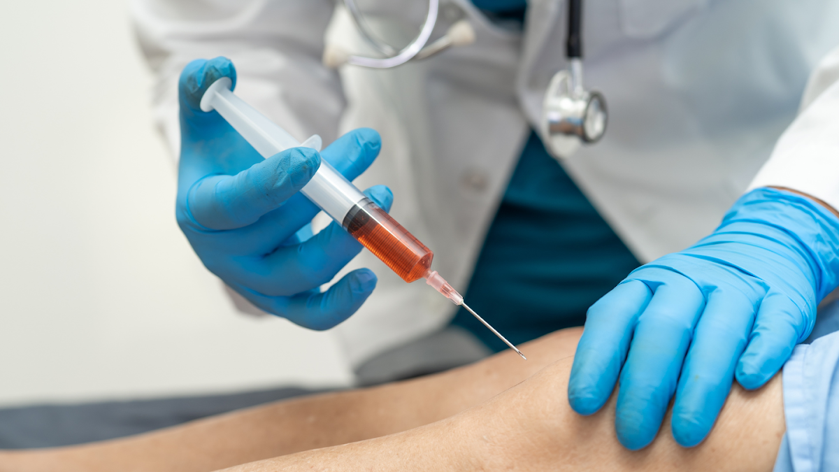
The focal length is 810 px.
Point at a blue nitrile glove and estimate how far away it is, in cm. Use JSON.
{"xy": [711, 316], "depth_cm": 42.7}
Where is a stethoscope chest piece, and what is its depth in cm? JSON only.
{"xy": [572, 112], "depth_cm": 57.8}
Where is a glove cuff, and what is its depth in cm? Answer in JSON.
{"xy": [798, 232], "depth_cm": 51.0}
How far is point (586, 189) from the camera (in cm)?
77.6
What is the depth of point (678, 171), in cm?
76.8
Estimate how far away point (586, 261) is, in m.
0.82
